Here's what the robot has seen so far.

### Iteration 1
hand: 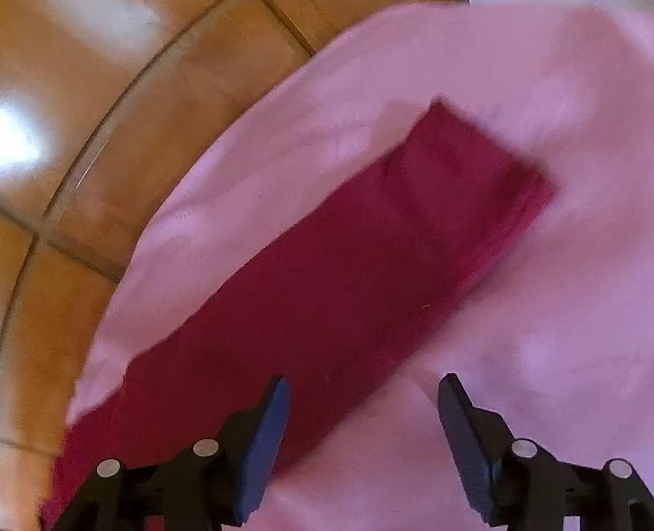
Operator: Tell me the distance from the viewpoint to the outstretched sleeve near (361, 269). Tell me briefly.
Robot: Depth: 19.6 cm.
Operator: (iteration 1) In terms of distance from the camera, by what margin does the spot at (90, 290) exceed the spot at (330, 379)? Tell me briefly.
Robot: Roughly 26.5 cm farther from the camera.
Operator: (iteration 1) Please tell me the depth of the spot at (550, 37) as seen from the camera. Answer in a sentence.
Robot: It's about 20.1 cm away.

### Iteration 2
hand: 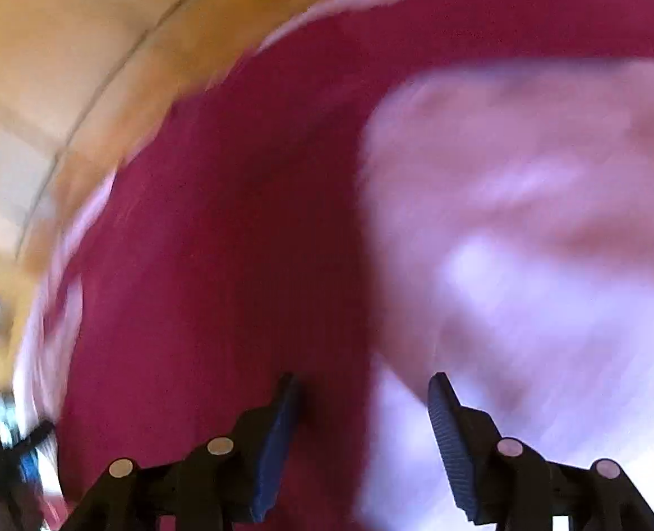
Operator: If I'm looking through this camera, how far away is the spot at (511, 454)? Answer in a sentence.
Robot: It's roughly 6.7 cm from the lens.
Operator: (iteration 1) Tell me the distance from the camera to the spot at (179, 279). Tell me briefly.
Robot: 33.4 cm or so.

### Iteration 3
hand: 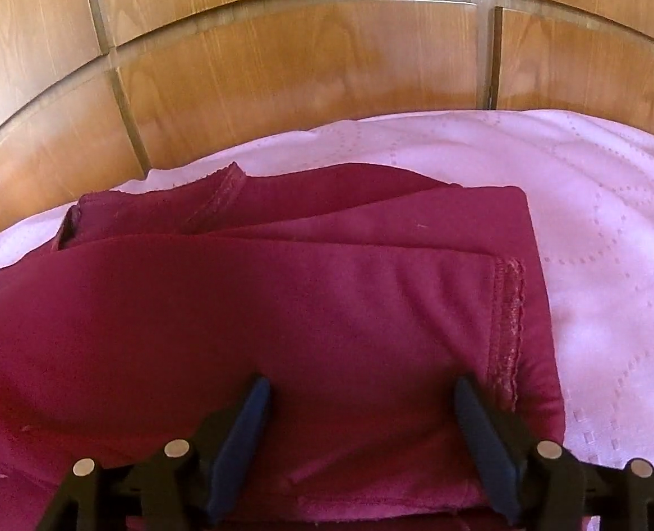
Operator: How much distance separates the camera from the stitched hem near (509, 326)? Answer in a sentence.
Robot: It's 11.4 cm away.
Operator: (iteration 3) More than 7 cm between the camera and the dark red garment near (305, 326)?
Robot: Yes.
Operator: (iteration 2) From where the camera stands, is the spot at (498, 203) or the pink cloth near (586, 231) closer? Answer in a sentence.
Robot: I'd say the pink cloth near (586, 231).
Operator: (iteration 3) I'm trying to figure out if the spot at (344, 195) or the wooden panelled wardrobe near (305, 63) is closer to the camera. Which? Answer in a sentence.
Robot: It looks like the spot at (344, 195) is nearer.
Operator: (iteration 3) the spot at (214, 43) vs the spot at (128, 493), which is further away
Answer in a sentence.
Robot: It would be the spot at (214, 43).
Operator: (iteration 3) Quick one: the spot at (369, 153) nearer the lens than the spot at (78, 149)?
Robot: Yes.
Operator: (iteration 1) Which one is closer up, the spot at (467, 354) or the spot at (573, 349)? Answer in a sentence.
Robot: The spot at (573, 349) is closer.
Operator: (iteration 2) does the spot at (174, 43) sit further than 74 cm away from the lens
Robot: No.
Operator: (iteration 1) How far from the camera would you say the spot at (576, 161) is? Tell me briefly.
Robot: Depth: 14.9 cm.
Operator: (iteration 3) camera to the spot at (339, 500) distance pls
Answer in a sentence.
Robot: Its depth is about 8.3 cm.
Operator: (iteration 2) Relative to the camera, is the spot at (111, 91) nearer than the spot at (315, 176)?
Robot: No.
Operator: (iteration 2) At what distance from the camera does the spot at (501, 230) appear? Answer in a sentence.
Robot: The camera is 14.1 cm from the spot at (501, 230).
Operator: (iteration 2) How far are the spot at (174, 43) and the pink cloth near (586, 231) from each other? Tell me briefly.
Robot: 64.5 cm or so.
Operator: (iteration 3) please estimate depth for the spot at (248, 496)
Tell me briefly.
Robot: Looks like 8.7 cm.
